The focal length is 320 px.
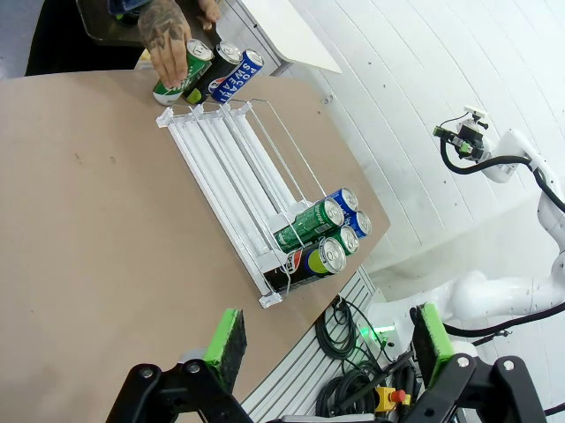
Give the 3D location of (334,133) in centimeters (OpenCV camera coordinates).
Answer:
(17.3, -27.3, 103.3)

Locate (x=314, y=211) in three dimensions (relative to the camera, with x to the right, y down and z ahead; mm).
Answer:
(54, -7, 524)

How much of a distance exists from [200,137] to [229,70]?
5.31 inches

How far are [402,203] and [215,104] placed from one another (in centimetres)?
162.7

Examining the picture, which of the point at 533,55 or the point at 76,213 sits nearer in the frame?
the point at 76,213

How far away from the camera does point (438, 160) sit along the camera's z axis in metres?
1.761

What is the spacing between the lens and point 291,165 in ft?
2.504

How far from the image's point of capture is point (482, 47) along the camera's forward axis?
4.517 feet

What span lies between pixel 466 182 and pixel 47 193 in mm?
1974

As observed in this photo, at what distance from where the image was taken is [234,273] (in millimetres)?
508

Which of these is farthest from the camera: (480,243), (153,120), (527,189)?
(480,243)

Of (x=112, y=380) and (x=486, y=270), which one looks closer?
(x=112, y=380)

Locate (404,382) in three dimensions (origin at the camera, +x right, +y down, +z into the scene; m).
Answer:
(0.427, 0.582, 0.953)

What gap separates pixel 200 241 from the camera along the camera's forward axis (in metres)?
0.484

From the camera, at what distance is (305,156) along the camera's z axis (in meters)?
0.827

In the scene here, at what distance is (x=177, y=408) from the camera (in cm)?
9.3

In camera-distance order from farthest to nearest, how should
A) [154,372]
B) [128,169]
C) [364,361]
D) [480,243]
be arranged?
[480,243], [364,361], [128,169], [154,372]

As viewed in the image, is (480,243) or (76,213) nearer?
(76,213)

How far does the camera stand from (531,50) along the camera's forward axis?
1.212 meters

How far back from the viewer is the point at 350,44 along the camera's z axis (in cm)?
179.7

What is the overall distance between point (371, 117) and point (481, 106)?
2.304ft

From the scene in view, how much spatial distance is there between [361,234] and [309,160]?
0.322 metres

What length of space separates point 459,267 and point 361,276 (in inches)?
47.02
